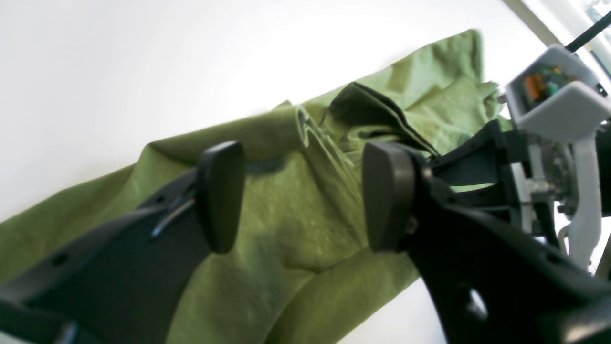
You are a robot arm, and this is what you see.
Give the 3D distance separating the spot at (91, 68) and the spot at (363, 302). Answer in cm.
Roughly 26.5 centimeters.

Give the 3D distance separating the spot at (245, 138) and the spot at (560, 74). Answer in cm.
Roughly 17.4 centimeters.

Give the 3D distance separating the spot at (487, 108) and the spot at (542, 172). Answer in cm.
Roughly 14.6 centimeters.

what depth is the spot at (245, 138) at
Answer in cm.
Roughly 16.5 centimeters from the viewpoint.

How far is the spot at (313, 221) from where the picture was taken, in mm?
Somewhere near 186 millimeters.

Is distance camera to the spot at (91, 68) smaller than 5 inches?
no

